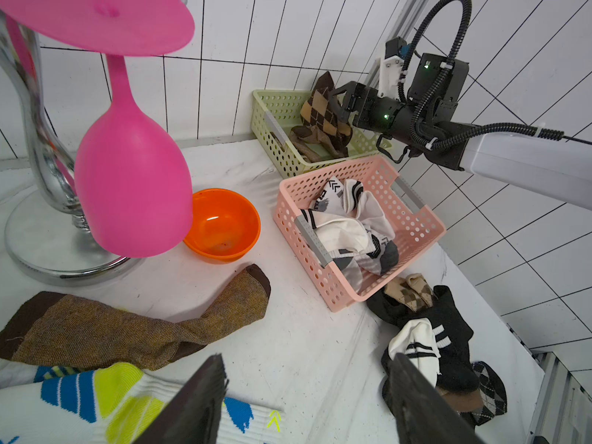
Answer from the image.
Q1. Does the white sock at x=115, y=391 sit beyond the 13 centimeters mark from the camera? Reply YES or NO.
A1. YES

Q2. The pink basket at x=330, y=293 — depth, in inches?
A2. approx. 14.7 inches

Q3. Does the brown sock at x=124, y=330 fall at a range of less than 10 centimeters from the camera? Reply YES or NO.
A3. NO

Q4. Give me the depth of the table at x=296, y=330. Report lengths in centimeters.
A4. approx. 35.9 centimeters

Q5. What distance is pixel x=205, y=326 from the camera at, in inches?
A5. approx. 11.6 inches

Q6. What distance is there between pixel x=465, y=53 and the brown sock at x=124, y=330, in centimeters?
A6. approx. 73.4 centimeters

